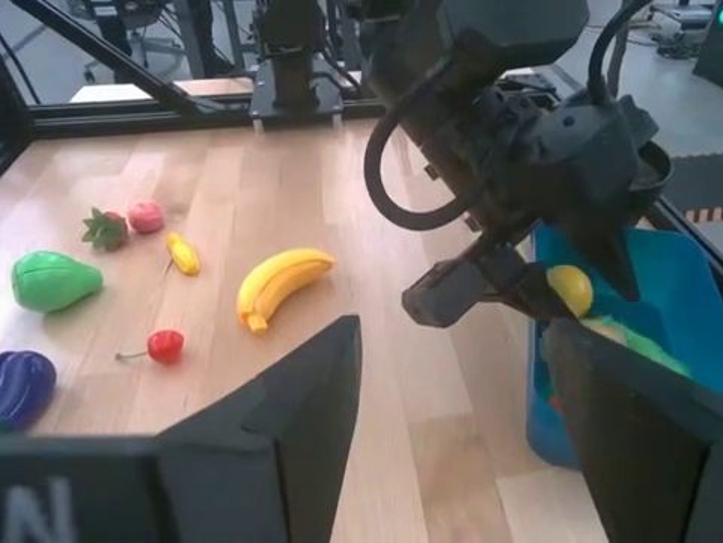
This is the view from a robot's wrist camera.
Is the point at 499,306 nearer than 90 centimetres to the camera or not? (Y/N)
Y
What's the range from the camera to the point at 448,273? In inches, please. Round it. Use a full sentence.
In this image, the depth of the point at 448,273 is roughly 10 inches.
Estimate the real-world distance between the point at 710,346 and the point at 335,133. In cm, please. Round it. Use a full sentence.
The 3D distance between the point at 710,346 and the point at 335,133 comes to 51 centimetres.
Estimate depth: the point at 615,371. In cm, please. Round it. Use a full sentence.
In this image, the depth of the point at 615,371 is roughly 8 centimetres.
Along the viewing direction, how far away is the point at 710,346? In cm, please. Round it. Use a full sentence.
In this image, the depth of the point at 710,346 is roughly 31 centimetres.
